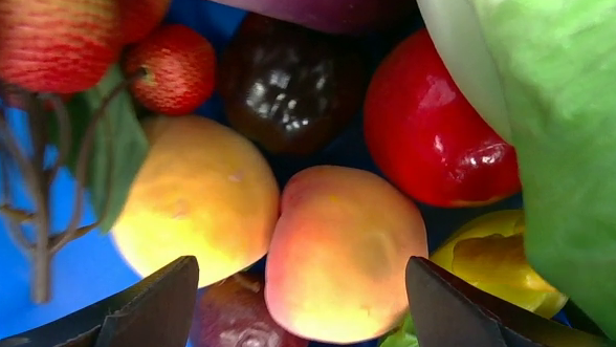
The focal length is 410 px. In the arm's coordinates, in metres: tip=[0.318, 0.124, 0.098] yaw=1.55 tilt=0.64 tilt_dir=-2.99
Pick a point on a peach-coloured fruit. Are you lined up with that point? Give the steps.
Peach-coloured fruit: pixel (345, 253)
Going straight down, the gripper lands at: (302, 259)
Gap right in the image ≈ 0.016 m
Gap up in the image ≈ 0.003 m
Image right, in the arm's axes = (cos(yaw), sin(yaw)) = (cos(1.55), sin(1.55)) = (0.021, 1.000)
Image up, in the arm's axes = (-sin(yaw), cos(yaw)) = (-1.000, 0.021)
Move = gap right × image right + gap up × image up = 0.016 × (0.021, 1.000) + 0.003 × (-1.000, 0.021) = (-0.003, 0.016) m
Goal = tip + move = (0.318, 0.124) + (-0.003, 0.016) = (0.315, 0.140) m
Distance to move = √((-0.003)² + 0.016²) = 0.016 m
Lined up (within 0.02 m)? 0.016 < 0.02, so yes
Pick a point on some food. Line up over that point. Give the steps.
Food: pixel (240, 329)
Going straight down, the gripper lands at: (302, 259)
Gap right in the image ≈ -0.035 m
Gap up in the image ≈ -0.048 m
Image right, in the arm's axes = (cos(yaw), sin(yaw)) = (cos(1.55), sin(1.55)) = (0.021, 1.000)
Image up, in the arm's axes = (-sin(yaw), cos(yaw)) = (-1.000, 0.021)
Move = gap right × image right + gap up × image up = -0.035 × (0.021, 1.000) + (-0.048) × (-1.000, 0.021) = (0.047, -0.036) m
Goal = tip + move = (0.318, 0.124) + (0.047, -0.036) = (0.365, 0.088) m
Distance to move = √(0.047² + (-0.036)²) = 0.059 m
Lined up to begin with (within 0.02 m)? 0.059 ≥ 0.02, so no
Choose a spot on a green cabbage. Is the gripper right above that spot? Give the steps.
Green cabbage: pixel (552, 93)
Going straight down, the gripper lands at: (302, 259)
Gap right in the image ≈ 0.057 m
Gap up in the image ≈ 0.058 m
Image right, in the arm's axes = (cos(yaw), sin(yaw)) = (cos(1.55), sin(1.55)) = (0.021, 1.000)
Image up, in the arm's axes = (-sin(yaw), cos(yaw)) = (-1.000, 0.021)
Move = gap right × image right + gap up × image up = 0.057 × (0.021, 1.000) + 0.058 × (-1.000, 0.021) = (-0.057, 0.058) m
Goal = tip + move = (0.318, 0.124) + (-0.057, 0.058) = (0.261, 0.182) m
Distance to move = √((-0.057)² + 0.058²) = 0.081 m
Lined up (within 0.02 m)? 0.081 ≥ 0.02, so no
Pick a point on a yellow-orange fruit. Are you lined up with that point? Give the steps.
Yellow-orange fruit: pixel (196, 195)
Going straight down, the gripper lands at: (302, 259)
Gap right in the image ≈ -0.042 m
Gap up in the image ≈ 0.024 m
Image right, in the arm's axes = (cos(yaw), sin(yaw)) = (cos(1.55), sin(1.55)) = (0.021, 1.000)
Image up, in the arm's axes = (-sin(yaw), cos(yaw)) = (-1.000, 0.021)
Move = gap right × image right + gap up × image up = -0.042 × (0.021, 1.000) + 0.024 × (-1.000, 0.021) = (-0.025, -0.041) m
Goal = tip + move = (0.318, 0.124) + (-0.025, -0.041) = (0.293, 0.083) m
Distance to move = √((-0.025)² + (-0.041)²) = 0.048 m
Lined up (within 0.02 m)? 0.048 ≥ 0.02, so no
